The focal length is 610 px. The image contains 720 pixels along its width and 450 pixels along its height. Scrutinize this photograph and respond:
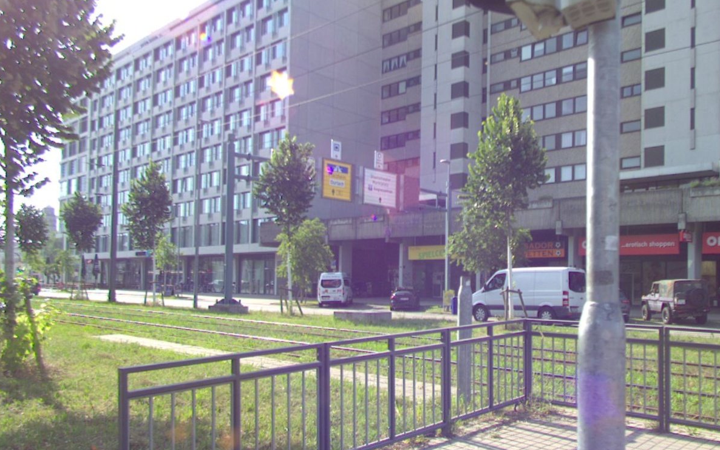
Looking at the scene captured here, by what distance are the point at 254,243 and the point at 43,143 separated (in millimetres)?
53212

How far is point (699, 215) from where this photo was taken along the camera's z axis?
2982 cm

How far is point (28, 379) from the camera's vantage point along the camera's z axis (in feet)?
28.0

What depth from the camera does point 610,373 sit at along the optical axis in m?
9.53

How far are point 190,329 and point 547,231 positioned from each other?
2462 cm

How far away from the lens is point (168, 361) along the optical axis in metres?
10.5

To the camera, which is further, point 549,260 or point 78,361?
point 549,260

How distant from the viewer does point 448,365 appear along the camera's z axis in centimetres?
1041

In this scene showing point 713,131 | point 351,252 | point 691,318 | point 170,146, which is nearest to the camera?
point 691,318

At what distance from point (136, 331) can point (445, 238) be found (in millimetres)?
27655

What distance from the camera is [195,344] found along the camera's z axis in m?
13.9

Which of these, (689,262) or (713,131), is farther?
(713,131)

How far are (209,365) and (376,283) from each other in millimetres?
55251

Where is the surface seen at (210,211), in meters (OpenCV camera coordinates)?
(-16.08, -1.33, 68.27)

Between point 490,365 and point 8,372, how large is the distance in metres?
7.39

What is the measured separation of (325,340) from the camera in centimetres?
1490

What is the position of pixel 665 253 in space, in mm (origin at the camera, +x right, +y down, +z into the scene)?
(17014, 1509, 32335)

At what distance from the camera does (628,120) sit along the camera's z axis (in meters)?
1.97

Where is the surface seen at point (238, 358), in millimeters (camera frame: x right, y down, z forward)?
(-2155, 2351, 11040)

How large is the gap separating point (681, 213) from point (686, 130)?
12.9 meters

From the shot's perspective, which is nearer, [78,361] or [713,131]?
[78,361]

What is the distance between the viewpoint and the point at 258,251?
6107 centimetres

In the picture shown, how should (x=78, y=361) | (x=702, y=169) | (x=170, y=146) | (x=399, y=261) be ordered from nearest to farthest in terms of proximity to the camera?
(x=78, y=361) < (x=702, y=169) < (x=399, y=261) < (x=170, y=146)
